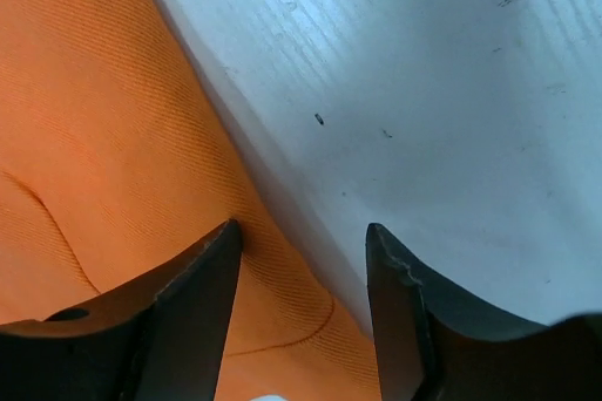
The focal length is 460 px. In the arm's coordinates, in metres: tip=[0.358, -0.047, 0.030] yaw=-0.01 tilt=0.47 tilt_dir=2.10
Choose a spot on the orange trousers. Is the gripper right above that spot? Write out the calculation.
Orange trousers: pixel (93, 163)
Going straight down, the gripper lands at: (317, 206)
Offset right in the picture ≈ -0.074 m
Offset up in the picture ≈ 0.016 m
Picture right, in the arm's axes = (cos(yaw), sin(yaw)) = (cos(-0.01), sin(-0.01)) = (1.000, -0.010)
Picture up, in the arm's axes = (-sin(yaw), cos(yaw)) = (0.010, 1.000)
Move = offset right × picture right + offset up × picture up = -0.074 × (1.000, -0.010) + 0.016 × (0.010, 1.000) = (-0.074, 0.017) m
New position = tip + move = (0.358, -0.047) + (-0.074, 0.017) = (0.284, -0.030) m
Length of the move = √((-0.074)² + 0.017²) = 0.076 m
Lined up (within 0.02 m)? 0.076 ≥ 0.02, so no
